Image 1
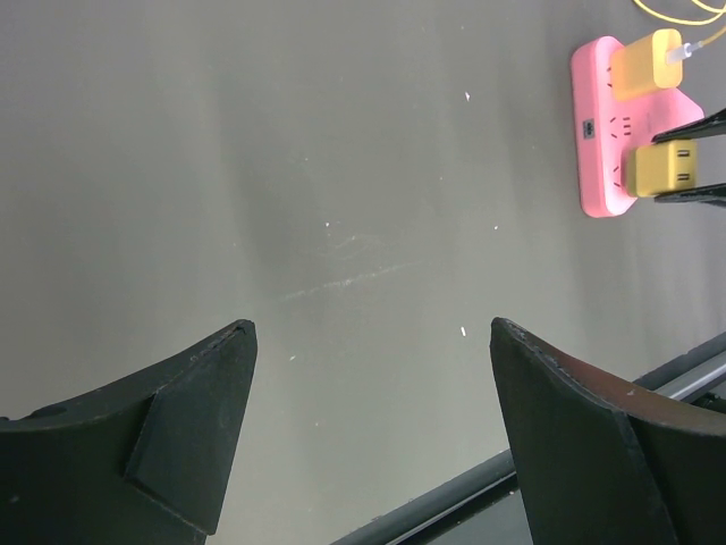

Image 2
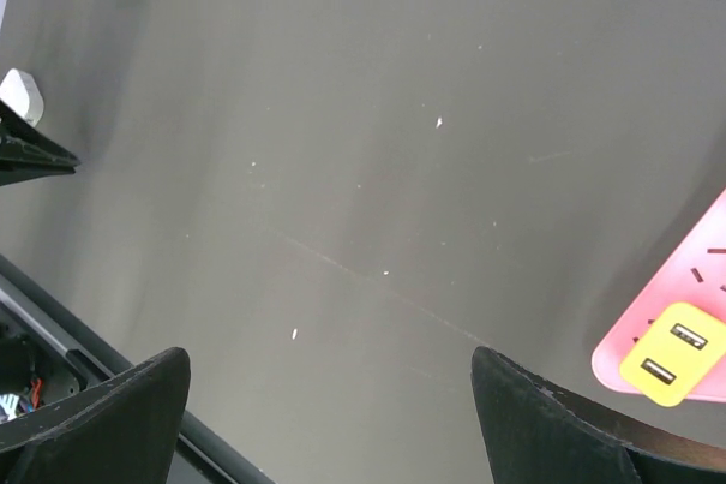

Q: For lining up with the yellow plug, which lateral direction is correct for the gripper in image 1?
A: Right
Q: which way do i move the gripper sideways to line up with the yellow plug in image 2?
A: Right
